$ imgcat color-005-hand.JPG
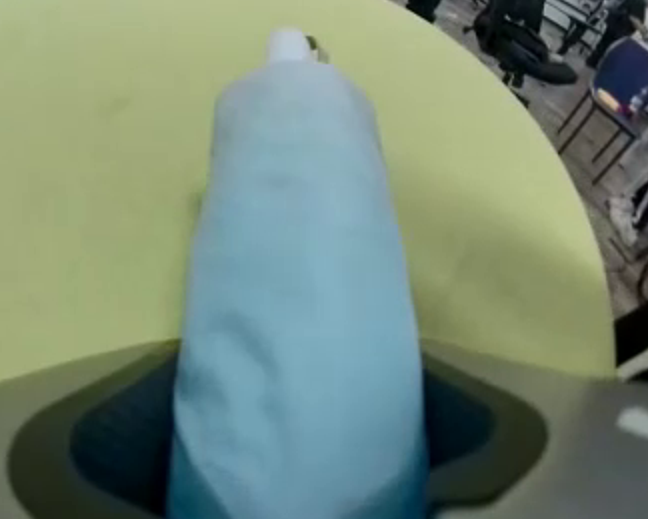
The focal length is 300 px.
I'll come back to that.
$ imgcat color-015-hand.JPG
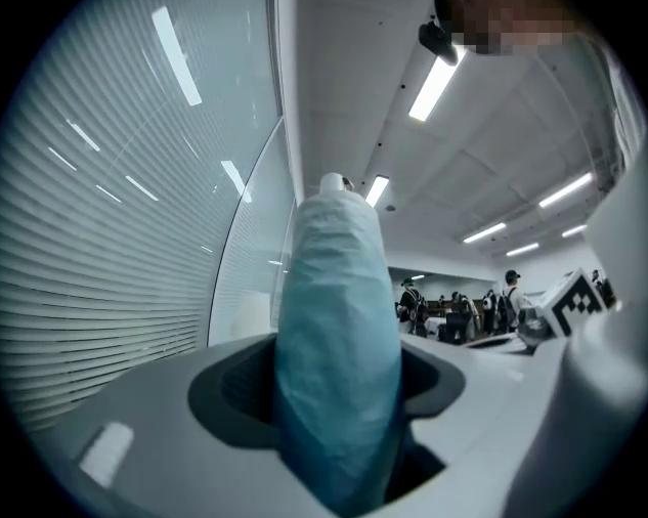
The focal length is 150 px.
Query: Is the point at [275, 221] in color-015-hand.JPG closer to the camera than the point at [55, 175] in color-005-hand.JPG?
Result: nope
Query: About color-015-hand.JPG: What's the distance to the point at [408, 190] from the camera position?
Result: 316.8 cm
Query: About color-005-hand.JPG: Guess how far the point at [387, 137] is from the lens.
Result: 21.3 cm
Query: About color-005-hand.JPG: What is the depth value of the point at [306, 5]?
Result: 30.9 cm
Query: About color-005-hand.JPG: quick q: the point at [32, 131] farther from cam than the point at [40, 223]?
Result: yep
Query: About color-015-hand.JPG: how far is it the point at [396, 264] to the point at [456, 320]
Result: 213.6 cm
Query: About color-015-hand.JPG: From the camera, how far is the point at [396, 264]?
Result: 408.9 cm
